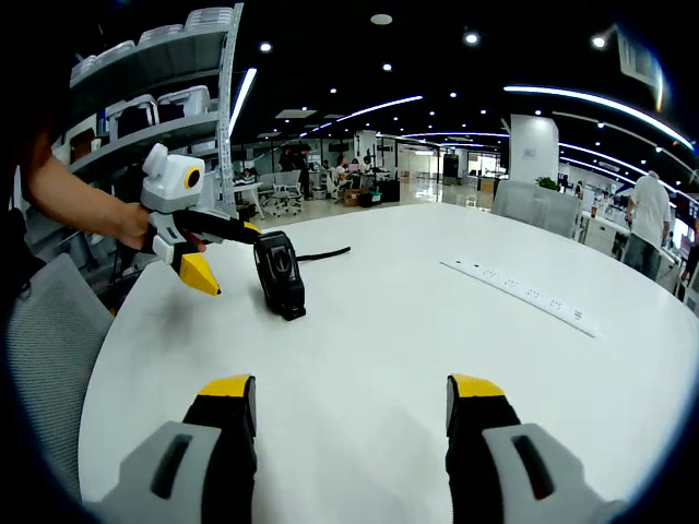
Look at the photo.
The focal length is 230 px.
<question>Could you tell me how far apart the point at (281,192) and the tape measure at (281,274) really are?</question>
<answer>Roughly 479.2 centimeters.</answer>
<question>Estimate how far from the lens the tape measure at (281,274) is.</question>
<answer>Roughly 25.4 centimeters.</answer>
<question>Based on this photo, what's the distance between the point at (466,261) and the point at (350,137)?</question>
<answer>Roughly 614.2 centimeters.</answer>
<question>camera to the point at (350,137) longer than camera to the point at (466,261)?</question>
<answer>Yes.</answer>
<question>What's the range from the camera to the point at (281,192)?</question>
<answer>Roughly 451.5 centimeters.</answer>
<question>If I'm looking through this camera, how far away is the point at (293,275)?</question>
<answer>Roughly 26.0 centimeters.</answer>
<question>Based on this photo, what's the distance between the point at (376,408) and the point at (483,309)?</question>
<answer>Roughly 19.1 centimeters.</answer>
